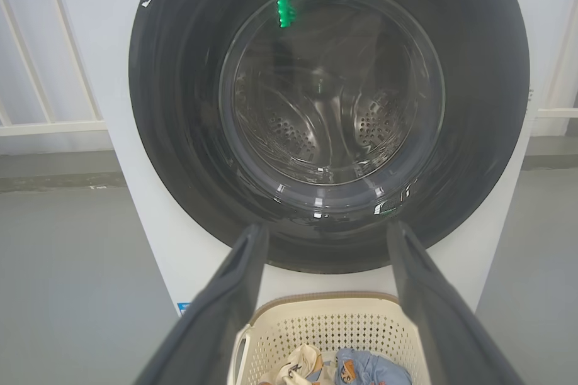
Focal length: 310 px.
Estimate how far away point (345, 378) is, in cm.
48.8
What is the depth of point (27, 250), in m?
0.837
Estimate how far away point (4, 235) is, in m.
0.894
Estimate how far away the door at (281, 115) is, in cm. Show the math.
Real span ≈ 46.3 cm
Edges: (134, 115), (522, 115)
Apparent span = 522 - 134 = 388 px
Distance from the camera = focal length * real span / apparent span = 310 * 46.3 / 388 = 37.0 cm
